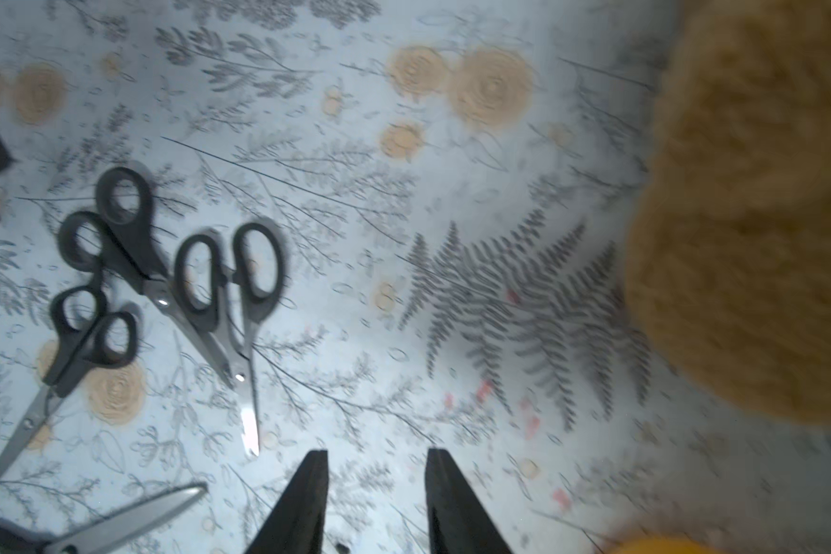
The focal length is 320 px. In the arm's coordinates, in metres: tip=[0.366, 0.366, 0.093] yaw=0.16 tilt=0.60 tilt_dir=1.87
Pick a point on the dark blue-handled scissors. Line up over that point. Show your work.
Dark blue-handled scissors: at (84, 352)
Going straight down, the gripper lands at: (391, 406)
Gap right in the picture ≈ -0.174 m
Gap up in the picture ≈ 0.025 m
Picture right, in the arm's axes = (cos(yaw), sin(yaw)) = (cos(0.16), sin(0.16)) = (0.987, 0.159)
Picture up, in the arm's axes = (-sin(yaw), cos(yaw)) = (-0.159, 0.987)
Move = gap right * picture right + gap up * picture up = -0.174 * (0.987, 0.159) + 0.025 * (-0.159, 0.987) = (-0.176, -0.003) m
New position = tip + move = (0.366, 0.366) + (-0.176, -0.003) = (0.190, 0.363) m
Length of the move = sqrt((-0.176)^2 + (-0.003)^2) = 0.176 m
Lined up before moving (within 0.02 m)? 0.176 >= 0.02, so no
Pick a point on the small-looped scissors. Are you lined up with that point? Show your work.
Small-looped scissors: at (129, 256)
Going straight down, the gripper lands at: (391, 406)
Gap right in the picture ≈ -0.152 m
Gap up in the picture ≈ 0.076 m
Picture right, in the arm's axes = (cos(yaw), sin(yaw)) = (cos(0.16), sin(0.16)) = (0.987, 0.159)
Picture up, in the arm's axes = (-sin(yaw), cos(yaw)) = (-0.159, 0.987)
Move = gap right * picture right + gap up * picture up = -0.152 * (0.987, 0.159) + 0.076 * (-0.159, 0.987) = (-0.162, 0.051) m
New position = tip + move = (0.366, 0.366) + (-0.162, 0.051) = (0.204, 0.417) m
Length of the move = sqrt((-0.162)^2 + 0.051^2) = 0.170 m
Lined up (within 0.02 m)? 0.170 >= 0.02, so no
